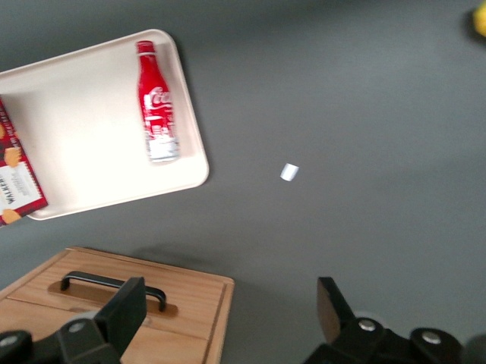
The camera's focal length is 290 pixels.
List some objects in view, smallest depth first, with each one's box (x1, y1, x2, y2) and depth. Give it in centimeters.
- wooden box: [0, 248, 234, 364], 43.2 cm
- red Coca-Cola bottle: [137, 40, 179, 162], 46.8 cm
- small white plastic piece: [280, 163, 299, 181], 52.4 cm
- white tray: [0, 30, 209, 220], 52.9 cm
- red cookie box: [0, 98, 48, 227], 53.5 cm

